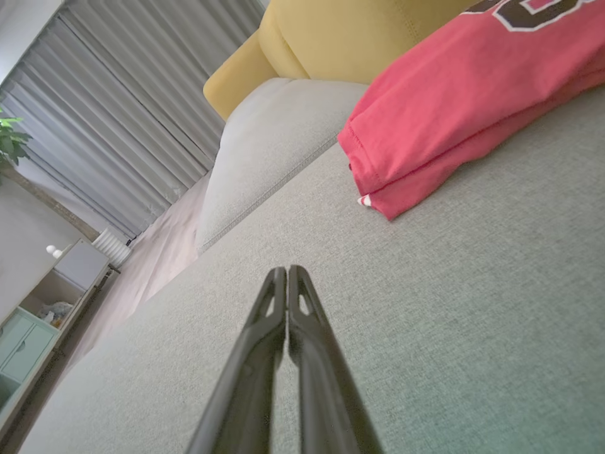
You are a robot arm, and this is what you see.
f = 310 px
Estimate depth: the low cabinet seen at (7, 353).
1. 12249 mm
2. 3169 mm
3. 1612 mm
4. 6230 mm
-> 3
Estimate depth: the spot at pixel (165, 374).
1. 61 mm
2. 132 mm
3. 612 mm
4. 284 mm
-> 4
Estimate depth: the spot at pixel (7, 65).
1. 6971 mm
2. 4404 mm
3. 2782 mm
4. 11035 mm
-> 3
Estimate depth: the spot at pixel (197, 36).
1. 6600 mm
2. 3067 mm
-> 2
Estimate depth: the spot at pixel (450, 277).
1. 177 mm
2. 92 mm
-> 1
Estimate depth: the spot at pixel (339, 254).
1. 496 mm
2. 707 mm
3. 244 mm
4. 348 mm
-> 3
